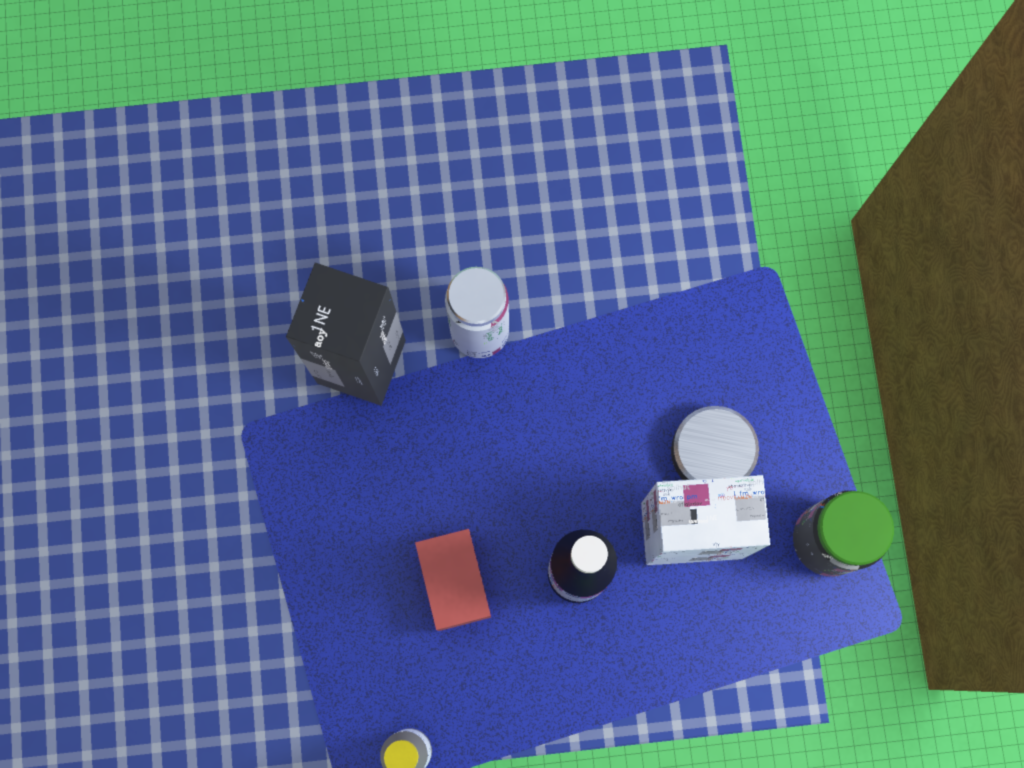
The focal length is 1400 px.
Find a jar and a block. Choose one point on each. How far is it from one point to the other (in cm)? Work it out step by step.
Jar: pixel (843, 533), depth ≈ 129.5 cm
Block: pixel (453, 580), depth ≈ 136.5 cm
Offset in the image plane ≈ 36.6 cm
Depth offset = 136.5 - 129.5 = 7.0 cm
Distance = √(offset in the image plane² + depth offset²) = √(36.6² + 7.0²) = 37.3 cm
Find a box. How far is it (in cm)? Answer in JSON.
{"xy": [347, 333], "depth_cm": 124.5}
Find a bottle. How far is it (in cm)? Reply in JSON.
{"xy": [406, 750], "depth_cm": 126.6}
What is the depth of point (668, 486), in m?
1.26
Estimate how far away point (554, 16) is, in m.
2.33
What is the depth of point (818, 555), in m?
1.33
